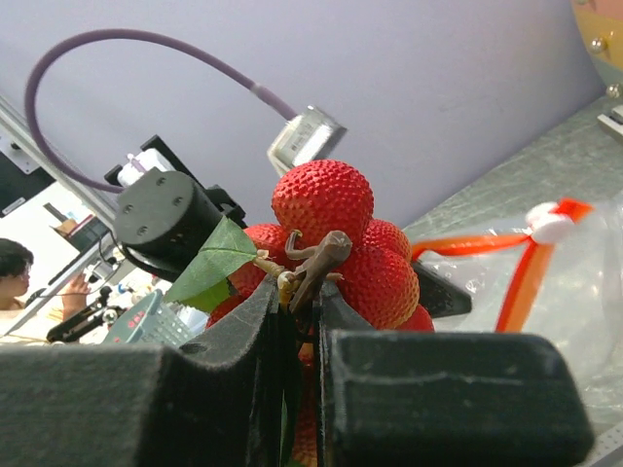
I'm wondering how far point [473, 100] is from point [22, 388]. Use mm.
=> 799 mm
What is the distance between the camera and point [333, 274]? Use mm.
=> 133 mm
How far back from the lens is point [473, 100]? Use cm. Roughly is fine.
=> 72 cm
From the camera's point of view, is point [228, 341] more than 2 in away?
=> yes
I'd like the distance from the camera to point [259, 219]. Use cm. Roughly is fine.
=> 80 cm
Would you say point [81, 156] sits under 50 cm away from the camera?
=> no
